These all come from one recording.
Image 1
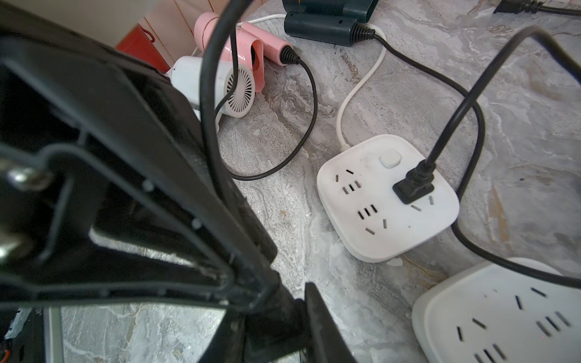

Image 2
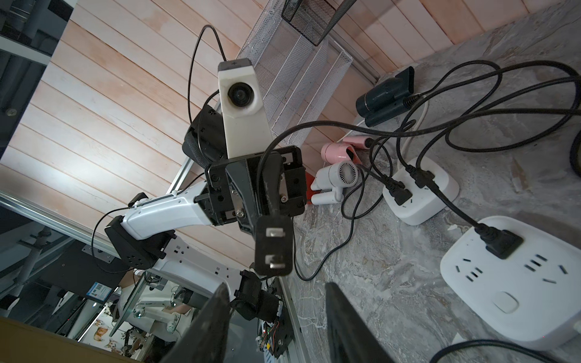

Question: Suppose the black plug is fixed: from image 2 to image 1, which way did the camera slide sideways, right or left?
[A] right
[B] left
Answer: A

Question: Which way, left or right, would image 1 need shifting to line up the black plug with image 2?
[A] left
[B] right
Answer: B

